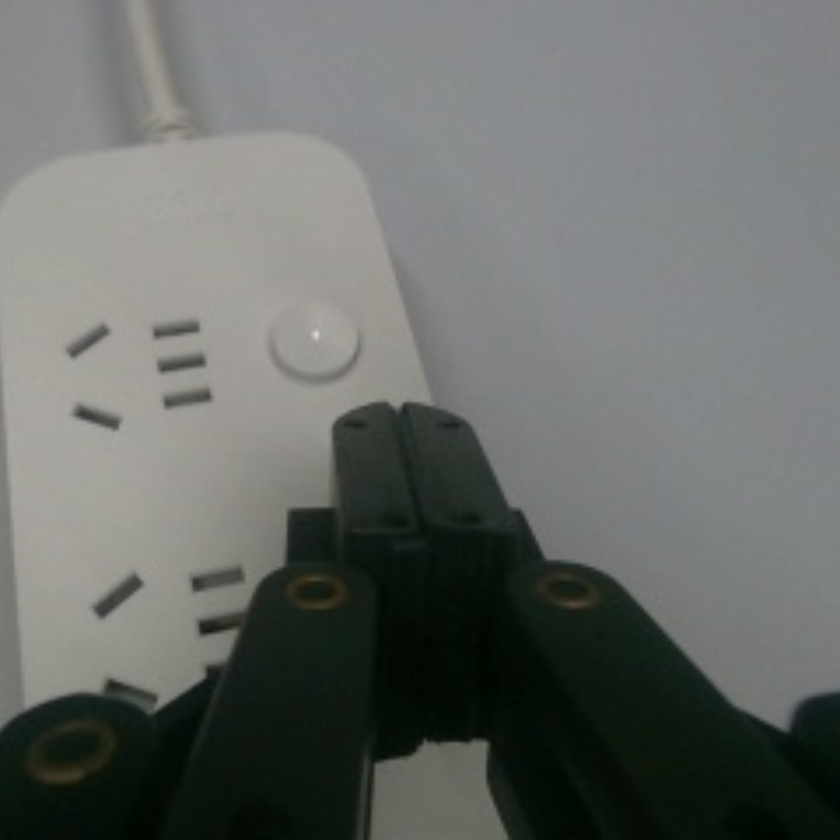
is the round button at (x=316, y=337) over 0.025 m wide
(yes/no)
no
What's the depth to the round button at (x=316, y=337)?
0.124 m
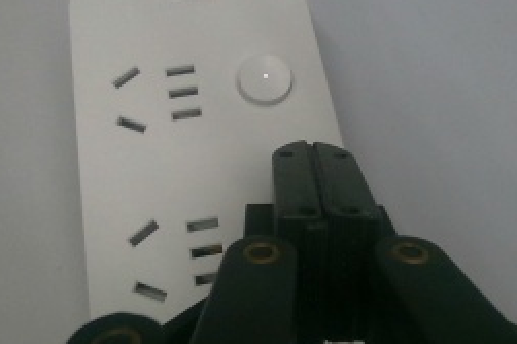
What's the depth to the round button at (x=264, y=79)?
0.118 m
